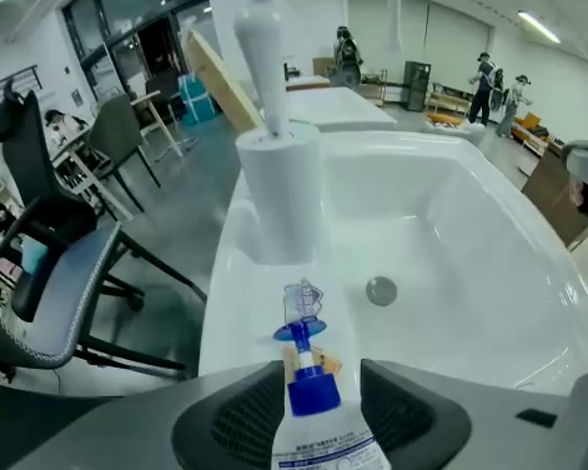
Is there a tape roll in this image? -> No
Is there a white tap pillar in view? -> Yes
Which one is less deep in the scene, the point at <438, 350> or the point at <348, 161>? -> point at <438, 350>
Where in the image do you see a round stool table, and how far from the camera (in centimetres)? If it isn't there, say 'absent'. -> absent
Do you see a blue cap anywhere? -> Yes
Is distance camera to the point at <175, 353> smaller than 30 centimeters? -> No
